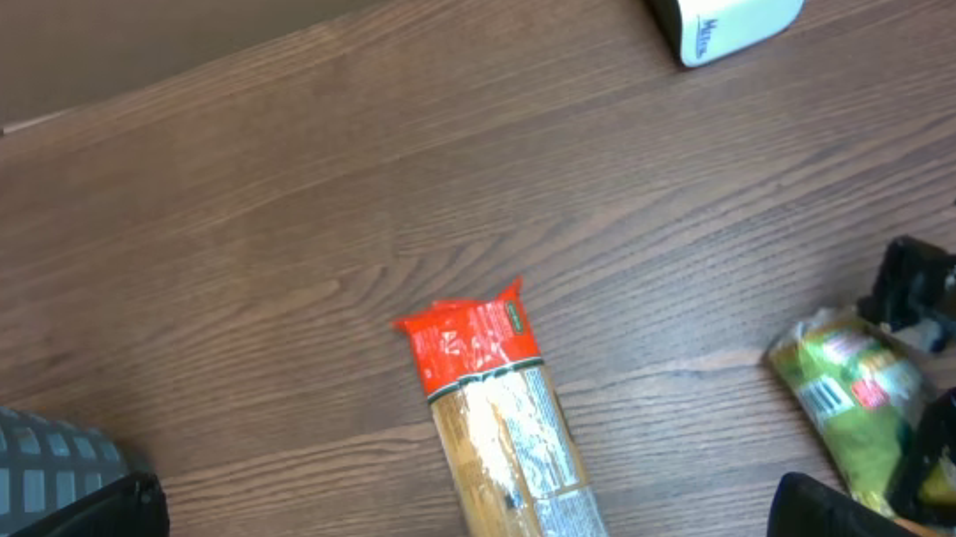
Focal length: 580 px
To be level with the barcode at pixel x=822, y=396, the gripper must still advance 0.200m.
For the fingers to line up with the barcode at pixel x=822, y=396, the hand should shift 0.209m to the right.
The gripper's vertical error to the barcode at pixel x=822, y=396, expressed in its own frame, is 0.121m down.
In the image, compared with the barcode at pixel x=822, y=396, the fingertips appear lower.
